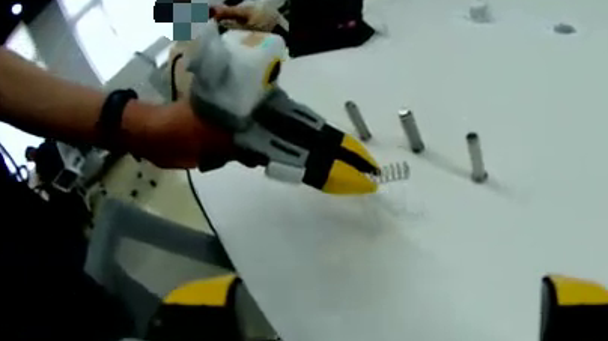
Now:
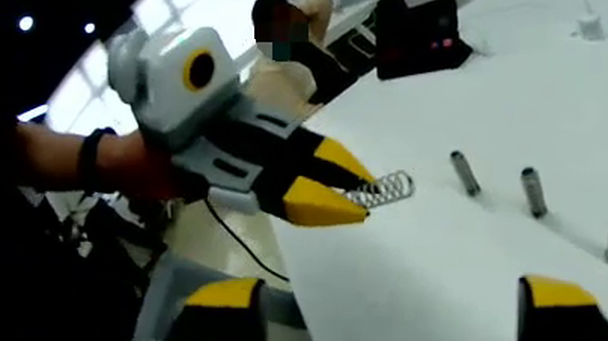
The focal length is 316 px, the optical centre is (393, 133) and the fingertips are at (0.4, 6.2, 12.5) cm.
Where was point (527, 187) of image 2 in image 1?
[405, 127]
